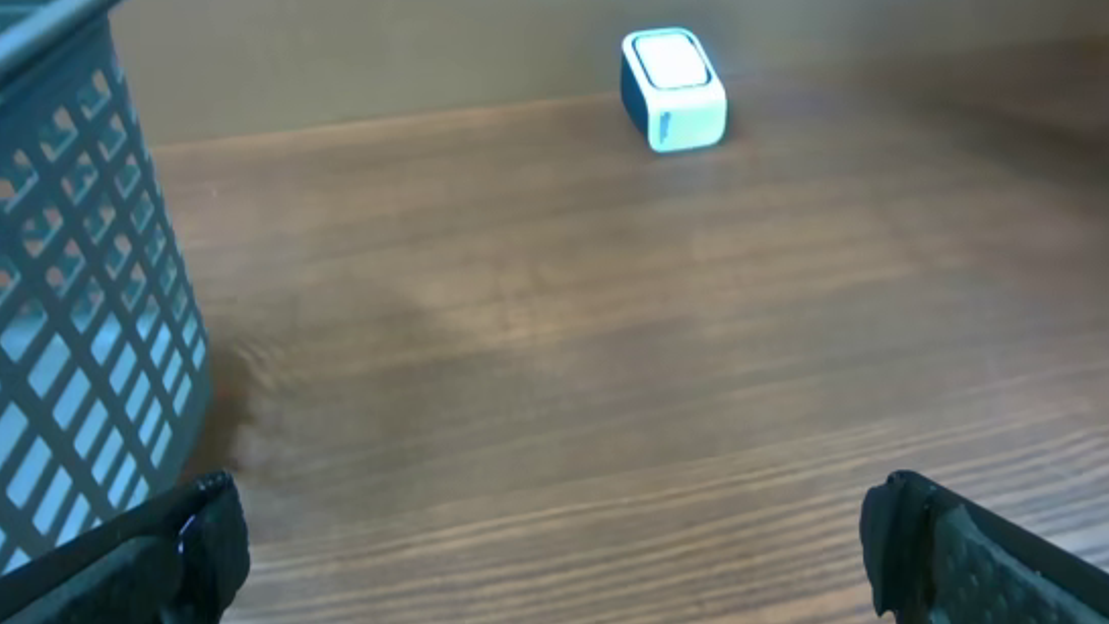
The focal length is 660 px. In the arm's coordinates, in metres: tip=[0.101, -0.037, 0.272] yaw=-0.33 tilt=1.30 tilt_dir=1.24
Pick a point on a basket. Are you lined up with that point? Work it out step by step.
Basket: pixel (59, 332)
Going straight down, the gripper lands: below the image
Gap right in the image ≈ -0.215 m
Gap up in the image ≈ 0.139 m
Image right, in the arm's axes = (cos(yaw), sin(yaw)) = (cos(-0.33), sin(-0.33)) = (0.946, -0.324)
Image up, in the arm's axes = (-sin(yaw), cos(yaw)) = (0.324, 0.946)
Move = gap right × image right + gap up × image up = -0.215 × (0.946, -0.324) + 0.139 × (0.324, 0.946) = (-0.158, 0.201) m
New position = tip + move = (0.101, -0.037) + (-0.158, 0.201) = (-0.057, 0.164) m
Length of the move = √((-0.158)² + 0.201²) = 0.256 m
Lined up (within 0.02 m)? 0.256 ≥ 0.02, so no
